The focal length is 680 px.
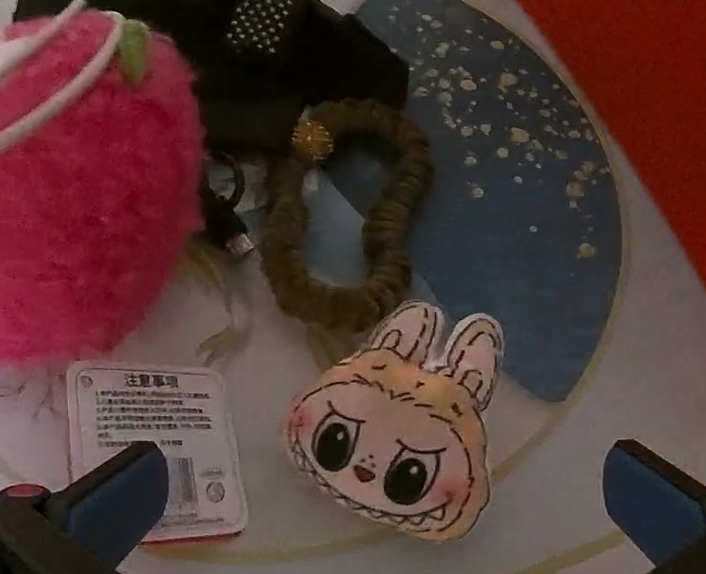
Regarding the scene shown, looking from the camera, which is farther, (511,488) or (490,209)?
(490,209)

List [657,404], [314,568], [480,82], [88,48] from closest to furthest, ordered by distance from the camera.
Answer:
1. [88,48]
2. [314,568]
3. [657,404]
4. [480,82]

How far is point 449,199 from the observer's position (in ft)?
0.71

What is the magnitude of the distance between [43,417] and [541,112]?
19.6 cm

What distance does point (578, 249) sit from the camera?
0.21m

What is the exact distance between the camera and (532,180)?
22.0cm

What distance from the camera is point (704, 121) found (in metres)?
0.17

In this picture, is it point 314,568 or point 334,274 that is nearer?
point 314,568

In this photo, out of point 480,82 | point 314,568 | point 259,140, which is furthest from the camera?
point 480,82

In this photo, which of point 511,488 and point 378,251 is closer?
point 511,488

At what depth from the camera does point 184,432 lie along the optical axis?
16.9 cm

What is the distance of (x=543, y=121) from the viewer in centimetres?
23.3

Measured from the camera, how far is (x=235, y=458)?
0.17 metres

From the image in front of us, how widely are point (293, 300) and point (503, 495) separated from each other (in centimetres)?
7.8

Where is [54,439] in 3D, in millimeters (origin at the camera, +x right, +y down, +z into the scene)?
(-84, 42, 173)

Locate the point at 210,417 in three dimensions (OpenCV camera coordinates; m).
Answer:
(-0.038, 0.034, 0.174)

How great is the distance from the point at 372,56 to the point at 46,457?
0.16m

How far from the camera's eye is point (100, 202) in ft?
0.45

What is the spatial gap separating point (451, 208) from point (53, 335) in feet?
0.41

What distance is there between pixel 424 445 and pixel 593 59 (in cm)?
16.1

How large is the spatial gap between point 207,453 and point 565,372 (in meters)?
0.10

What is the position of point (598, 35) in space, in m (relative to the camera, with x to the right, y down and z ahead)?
(0.085, -0.088, 0.213)

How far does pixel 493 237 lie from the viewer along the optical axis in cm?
20.9
